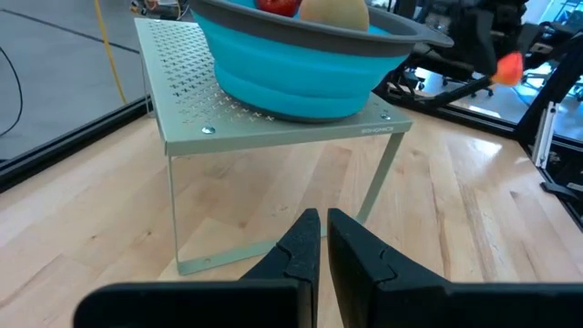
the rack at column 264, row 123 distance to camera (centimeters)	23.3
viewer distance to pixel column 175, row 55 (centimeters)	32.0
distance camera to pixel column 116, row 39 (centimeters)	323.1
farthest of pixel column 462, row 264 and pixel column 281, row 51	pixel column 462, row 264
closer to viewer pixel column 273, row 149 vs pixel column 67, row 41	pixel column 273, row 149
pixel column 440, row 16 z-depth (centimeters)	36.1
